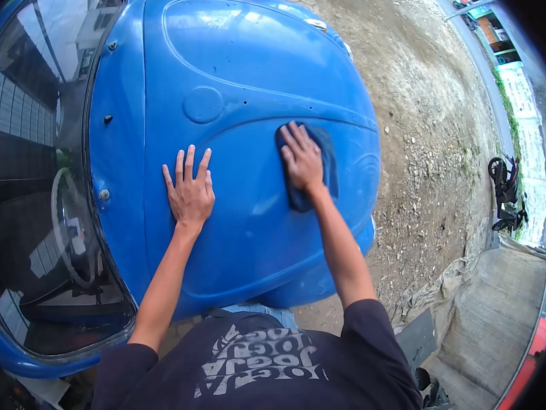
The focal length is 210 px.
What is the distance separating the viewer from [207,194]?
422mm

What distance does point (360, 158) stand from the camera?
679mm

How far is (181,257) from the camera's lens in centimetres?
37.2

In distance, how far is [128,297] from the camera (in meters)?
0.39

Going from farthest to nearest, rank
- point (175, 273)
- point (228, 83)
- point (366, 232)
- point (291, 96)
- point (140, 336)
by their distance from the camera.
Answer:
1. point (366, 232)
2. point (291, 96)
3. point (228, 83)
4. point (175, 273)
5. point (140, 336)

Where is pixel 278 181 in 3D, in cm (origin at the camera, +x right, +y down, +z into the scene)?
(1.4, -5.8, 51.2)

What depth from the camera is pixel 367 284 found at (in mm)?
320

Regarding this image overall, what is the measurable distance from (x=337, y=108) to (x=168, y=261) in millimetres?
606

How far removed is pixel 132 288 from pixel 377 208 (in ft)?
6.07

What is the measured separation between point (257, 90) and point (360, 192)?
1.613ft

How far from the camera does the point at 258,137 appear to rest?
473 millimetres

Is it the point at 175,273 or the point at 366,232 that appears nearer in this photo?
the point at 175,273

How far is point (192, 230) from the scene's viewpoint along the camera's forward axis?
400mm

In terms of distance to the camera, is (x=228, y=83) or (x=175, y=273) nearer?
(x=175, y=273)

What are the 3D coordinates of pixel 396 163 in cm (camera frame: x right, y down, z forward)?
(119.5, -40.0, 174.5)

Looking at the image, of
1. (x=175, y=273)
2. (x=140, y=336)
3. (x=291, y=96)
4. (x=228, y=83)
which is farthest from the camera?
(x=291, y=96)

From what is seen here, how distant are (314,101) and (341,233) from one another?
0.36 meters

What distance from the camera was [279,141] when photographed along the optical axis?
49.4 centimetres

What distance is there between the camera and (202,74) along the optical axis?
0.40 metres

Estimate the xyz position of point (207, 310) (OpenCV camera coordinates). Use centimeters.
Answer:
(-17.5, 29.1, 50.7)

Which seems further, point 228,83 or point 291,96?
point 291,96

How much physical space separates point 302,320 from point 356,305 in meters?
1.56

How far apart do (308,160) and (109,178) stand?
46.4cm
